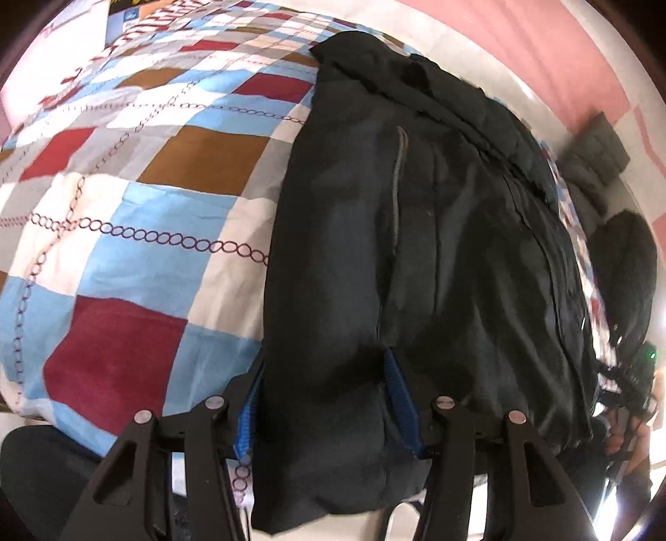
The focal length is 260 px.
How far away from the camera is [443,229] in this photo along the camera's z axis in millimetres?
167

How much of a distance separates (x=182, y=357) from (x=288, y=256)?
0.225 ft

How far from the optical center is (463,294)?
14.8 cm

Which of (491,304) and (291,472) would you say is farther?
(491,304)

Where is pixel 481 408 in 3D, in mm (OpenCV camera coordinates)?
(81, 65, 108)

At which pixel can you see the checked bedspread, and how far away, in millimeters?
(125, 217), 110 millimeters

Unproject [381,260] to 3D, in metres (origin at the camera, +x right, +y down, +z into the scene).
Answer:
(0.027, -0.014, 0.134)

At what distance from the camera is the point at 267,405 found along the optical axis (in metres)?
0.093

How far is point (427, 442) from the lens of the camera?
6.0cm

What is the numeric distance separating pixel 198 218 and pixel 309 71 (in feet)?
0.953

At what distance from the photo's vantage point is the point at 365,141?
0.166 metres

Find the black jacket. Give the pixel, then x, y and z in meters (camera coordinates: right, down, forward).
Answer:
(416, 233), at (0.056, -0.034, 0.155)

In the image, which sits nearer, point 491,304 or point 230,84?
point 491,304

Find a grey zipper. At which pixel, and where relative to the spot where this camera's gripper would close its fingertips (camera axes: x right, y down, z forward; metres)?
(395, 189), offset (0.046, -0.103, 0.035)

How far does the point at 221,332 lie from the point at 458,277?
145 mm

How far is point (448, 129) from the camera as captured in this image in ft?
0.837

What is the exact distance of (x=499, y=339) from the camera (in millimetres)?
135

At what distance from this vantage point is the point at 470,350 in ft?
0.404

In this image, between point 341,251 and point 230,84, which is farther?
point 230,84

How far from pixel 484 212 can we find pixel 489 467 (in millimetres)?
200
